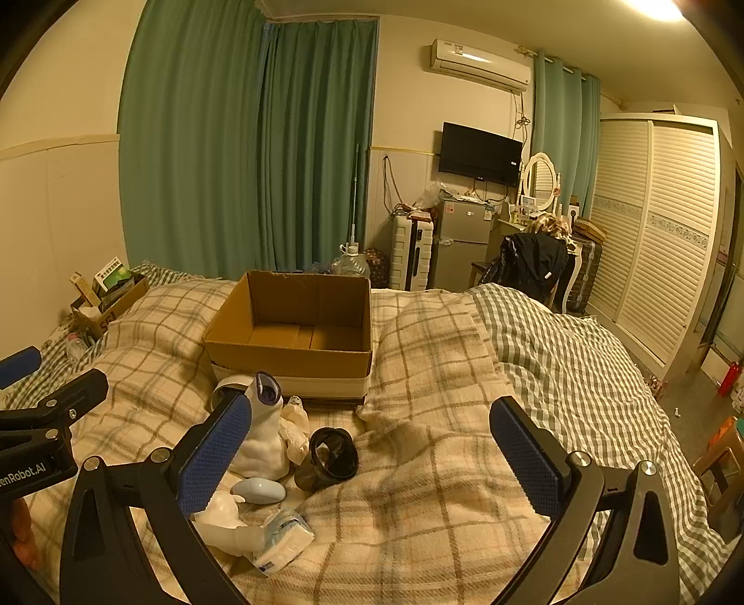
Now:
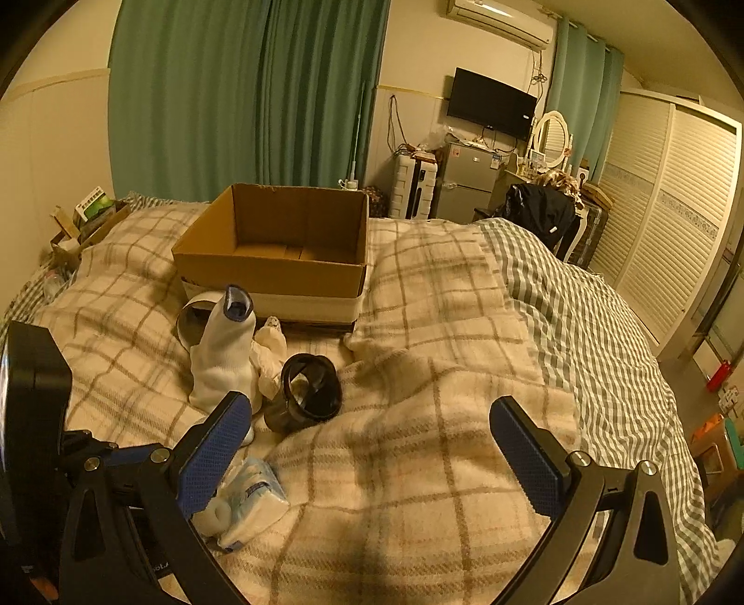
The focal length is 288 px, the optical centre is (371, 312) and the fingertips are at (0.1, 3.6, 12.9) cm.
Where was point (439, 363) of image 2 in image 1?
[435, 431]
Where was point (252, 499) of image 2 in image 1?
[284, 530]
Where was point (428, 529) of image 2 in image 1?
[430, 551]
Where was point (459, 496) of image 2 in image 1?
[452, 528]
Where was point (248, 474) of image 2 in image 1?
[282, 516]
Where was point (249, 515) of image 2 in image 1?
[282, 541]
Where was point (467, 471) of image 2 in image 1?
[458, 511]
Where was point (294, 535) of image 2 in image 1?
[328, 562]
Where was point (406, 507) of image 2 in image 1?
[413, 538]
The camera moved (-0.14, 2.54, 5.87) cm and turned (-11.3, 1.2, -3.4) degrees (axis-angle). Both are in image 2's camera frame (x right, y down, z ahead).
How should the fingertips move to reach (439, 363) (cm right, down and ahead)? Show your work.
Same point in image 1: (435, 431)
Lens distortion: too large to triangulate
Depth by eye ≈ 21.0 cm
Right of the camera ≈ 5.1 cm
Down from the camera ≈ 3.8 cm
From the fingertips = (right, down, depth) - fingertips = (5.1, 3.8, 21.0) - (0.1, 3.6, 12.9) = (5.0, 0.2, 8.1) cm
Between the fingers? no
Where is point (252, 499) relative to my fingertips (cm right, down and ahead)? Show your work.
Same point in image 1: (284, 530)
Lens distortion: too large to triangulate
Depth by eye ≈ 12.2 cm
Right of the camera ≈ -6.5 cm
Down from the camera ≈ 10.1 cm
From the fingertips = (right, down, depth) - fingertips = (-6.5, 10.1, 12.2) - (0.1, 3.6, 12.9) = (-6.6, 6.5, -0.7) cm
Between the fingers? no
